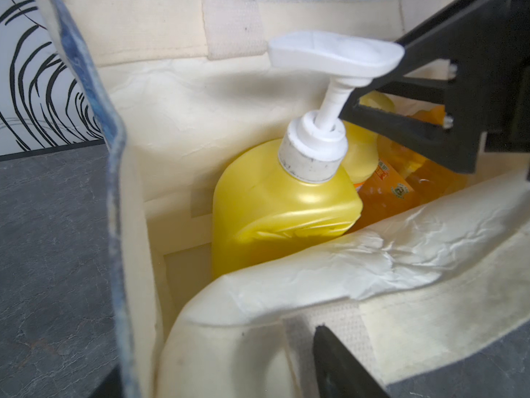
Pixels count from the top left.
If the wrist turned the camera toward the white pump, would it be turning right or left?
right
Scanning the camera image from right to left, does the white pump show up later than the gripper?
no
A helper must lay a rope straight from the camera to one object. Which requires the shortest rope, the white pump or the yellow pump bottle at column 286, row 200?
the white pump
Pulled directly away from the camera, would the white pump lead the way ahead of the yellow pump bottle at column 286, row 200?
no
